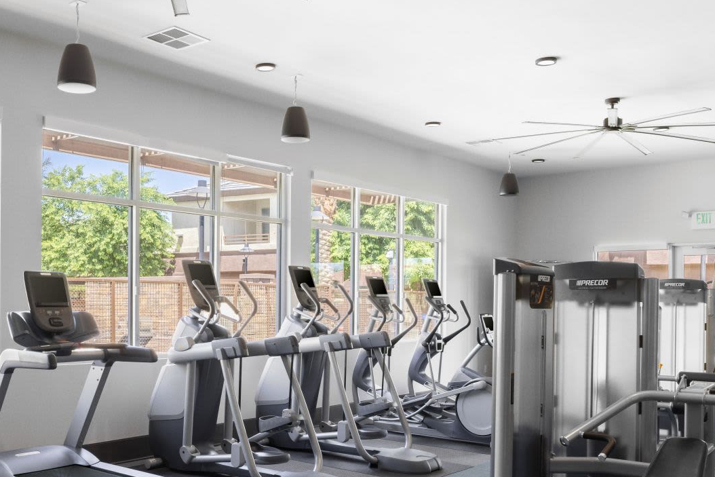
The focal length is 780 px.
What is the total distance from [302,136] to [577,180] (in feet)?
22.5

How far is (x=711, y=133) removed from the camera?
979cm

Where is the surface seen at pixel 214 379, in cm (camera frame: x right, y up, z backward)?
(-114, -113, -606)

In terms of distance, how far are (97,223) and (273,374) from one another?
2096 mm

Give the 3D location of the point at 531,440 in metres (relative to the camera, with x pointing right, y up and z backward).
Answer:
(0.93, -1.10, -4.26)

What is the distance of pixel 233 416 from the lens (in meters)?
5.46

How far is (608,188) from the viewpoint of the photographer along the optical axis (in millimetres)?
11998

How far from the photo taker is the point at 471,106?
8.31 meters

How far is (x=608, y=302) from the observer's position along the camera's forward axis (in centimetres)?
488

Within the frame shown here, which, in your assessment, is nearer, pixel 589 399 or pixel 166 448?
pixel 589 399

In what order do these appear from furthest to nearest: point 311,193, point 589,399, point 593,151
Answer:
1. point 593,151
2. point 311,193
3. point 589,399

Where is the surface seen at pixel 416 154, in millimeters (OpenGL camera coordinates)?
(744, 1092, -10614)

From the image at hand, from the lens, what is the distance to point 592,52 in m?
6.61

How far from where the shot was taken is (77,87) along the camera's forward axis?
16.0ft

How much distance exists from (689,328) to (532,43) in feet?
10.7

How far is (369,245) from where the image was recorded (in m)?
9.89

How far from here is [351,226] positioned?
959 centimetres

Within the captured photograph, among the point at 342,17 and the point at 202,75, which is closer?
the point at 342,17

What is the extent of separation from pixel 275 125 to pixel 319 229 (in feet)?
4.56

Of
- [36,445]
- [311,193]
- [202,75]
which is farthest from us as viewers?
[311,193]

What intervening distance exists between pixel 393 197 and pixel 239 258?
2896 millimetres

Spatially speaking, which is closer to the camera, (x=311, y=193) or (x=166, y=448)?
(x=166, y=448)

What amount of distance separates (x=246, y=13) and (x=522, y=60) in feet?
7.92
